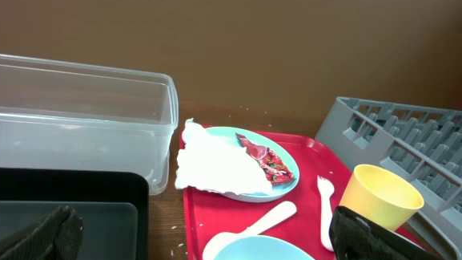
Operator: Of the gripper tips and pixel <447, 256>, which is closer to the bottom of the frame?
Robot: Pixel <447, 256> is nearer the bottom of the frame than the gripper tips.
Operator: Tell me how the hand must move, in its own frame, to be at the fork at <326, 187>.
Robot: The gripper should go 18.9 centimetres right, 19.1 centimetres down and 25.5 centimetres forward.
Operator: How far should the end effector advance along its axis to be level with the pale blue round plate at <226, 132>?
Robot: 36.5 centimetres along the approach axis.
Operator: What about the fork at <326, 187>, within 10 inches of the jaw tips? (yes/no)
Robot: no
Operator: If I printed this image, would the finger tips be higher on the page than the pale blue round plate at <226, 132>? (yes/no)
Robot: No.
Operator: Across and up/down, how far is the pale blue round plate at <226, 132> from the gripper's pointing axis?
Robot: You'd move 3.7 centimetres right and 15.0 centimetres down.
